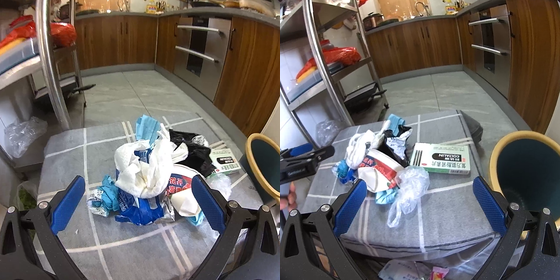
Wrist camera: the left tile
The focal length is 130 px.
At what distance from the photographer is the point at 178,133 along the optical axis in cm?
29.1

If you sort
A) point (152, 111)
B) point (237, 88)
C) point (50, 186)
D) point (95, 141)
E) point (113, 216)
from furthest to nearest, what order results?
1. point (152, 111)
2. point (237, 88)
3. point (95, 141)
4. point (50, 186)
5. point (113, 216)

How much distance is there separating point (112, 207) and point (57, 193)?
0.485ft

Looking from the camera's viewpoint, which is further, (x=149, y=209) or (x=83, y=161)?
(x=83, y=161)

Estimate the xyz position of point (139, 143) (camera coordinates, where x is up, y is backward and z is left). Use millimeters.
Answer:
(-6, -228, 1)

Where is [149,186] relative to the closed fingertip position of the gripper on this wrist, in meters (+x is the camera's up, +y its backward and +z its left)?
(-0.031, -0.053, -0.015)

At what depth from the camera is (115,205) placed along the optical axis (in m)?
0.203

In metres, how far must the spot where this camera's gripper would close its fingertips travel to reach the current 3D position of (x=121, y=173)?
0.086

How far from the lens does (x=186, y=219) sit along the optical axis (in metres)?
0.203

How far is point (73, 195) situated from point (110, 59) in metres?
1.613

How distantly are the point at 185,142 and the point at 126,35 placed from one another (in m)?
1.531

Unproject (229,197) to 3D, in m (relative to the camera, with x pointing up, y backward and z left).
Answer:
(-0.129, -0.226, -0.202)

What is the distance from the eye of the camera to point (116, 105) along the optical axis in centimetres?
90.1

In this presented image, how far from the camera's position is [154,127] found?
338 mm

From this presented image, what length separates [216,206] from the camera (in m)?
0.065

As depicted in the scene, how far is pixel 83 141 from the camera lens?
0.333 metres

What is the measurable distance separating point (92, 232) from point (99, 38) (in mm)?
1620

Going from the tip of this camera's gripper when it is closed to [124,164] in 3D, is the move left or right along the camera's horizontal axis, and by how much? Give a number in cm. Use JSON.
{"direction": "left", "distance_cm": 2.3}

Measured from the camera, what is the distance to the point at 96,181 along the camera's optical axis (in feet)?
0.848

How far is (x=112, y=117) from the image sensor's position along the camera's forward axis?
801mm

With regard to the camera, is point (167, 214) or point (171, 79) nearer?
point (167, 214)

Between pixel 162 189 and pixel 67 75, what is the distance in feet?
5.420

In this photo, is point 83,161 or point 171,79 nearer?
point 83,161

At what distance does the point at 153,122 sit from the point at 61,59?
350 mm

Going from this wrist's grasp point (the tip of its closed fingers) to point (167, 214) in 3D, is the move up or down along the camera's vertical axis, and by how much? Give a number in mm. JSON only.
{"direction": "down", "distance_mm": 70}

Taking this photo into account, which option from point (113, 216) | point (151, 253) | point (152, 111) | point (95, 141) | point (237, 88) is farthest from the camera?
point (152, 111)

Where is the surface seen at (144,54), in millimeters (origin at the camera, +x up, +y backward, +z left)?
(1052, -1392, -57)
